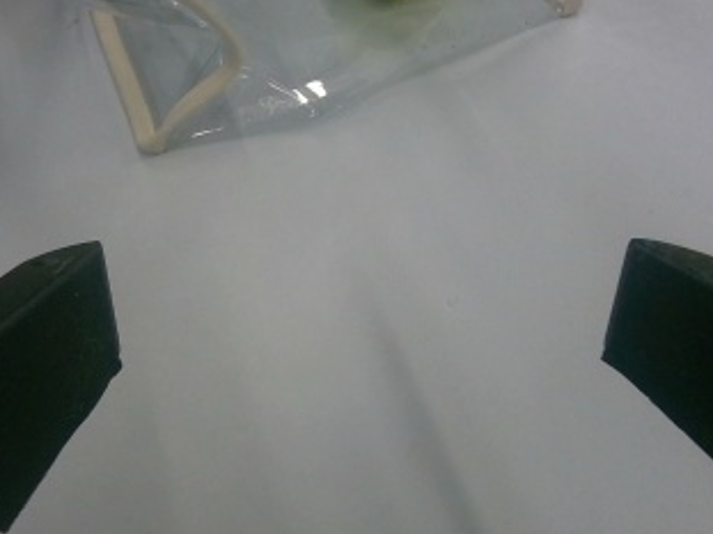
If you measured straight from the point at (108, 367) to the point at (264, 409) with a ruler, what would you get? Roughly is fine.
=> ~0.11 m
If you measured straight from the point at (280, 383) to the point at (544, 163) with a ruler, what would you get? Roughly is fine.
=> ~0.16 m
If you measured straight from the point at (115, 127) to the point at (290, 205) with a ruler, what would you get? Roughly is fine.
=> ~0.11 m
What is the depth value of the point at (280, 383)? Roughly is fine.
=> ~0.19 m
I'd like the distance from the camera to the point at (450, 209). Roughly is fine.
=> ~0.23 m
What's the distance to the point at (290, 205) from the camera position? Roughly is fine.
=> ~0.23 m
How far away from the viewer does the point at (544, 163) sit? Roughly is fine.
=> ~0.24 m
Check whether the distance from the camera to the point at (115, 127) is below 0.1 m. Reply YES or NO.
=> NO
